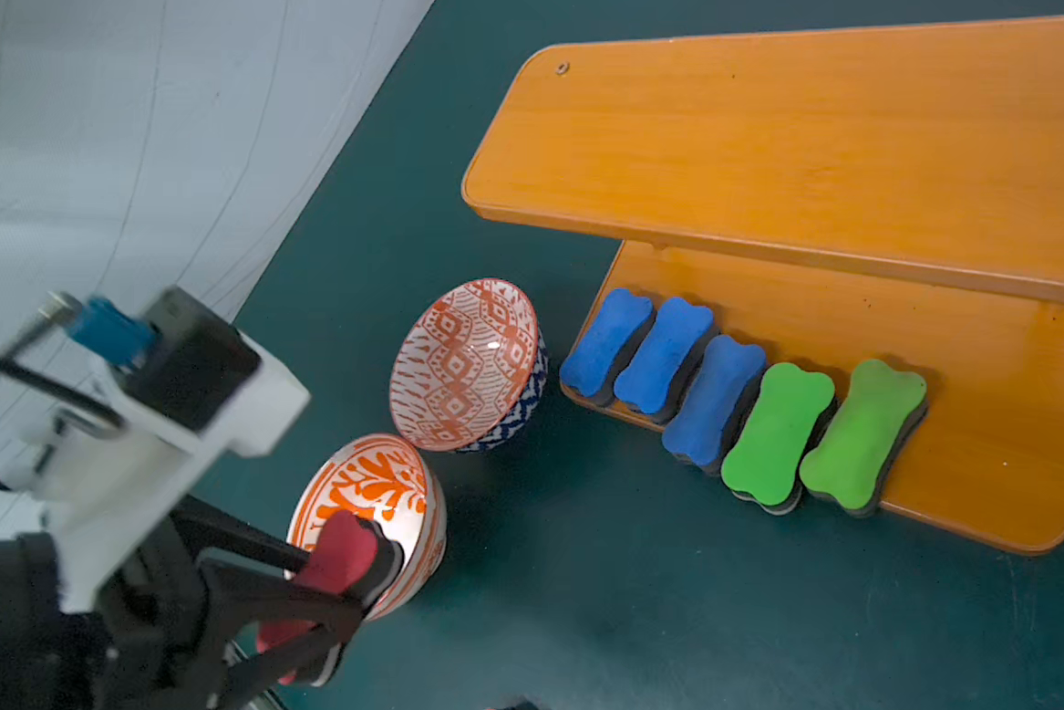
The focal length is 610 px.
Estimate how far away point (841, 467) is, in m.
0.30
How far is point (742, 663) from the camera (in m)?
0.32
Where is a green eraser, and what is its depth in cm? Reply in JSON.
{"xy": [846, 468], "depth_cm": 30.2}
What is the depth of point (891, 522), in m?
0.31
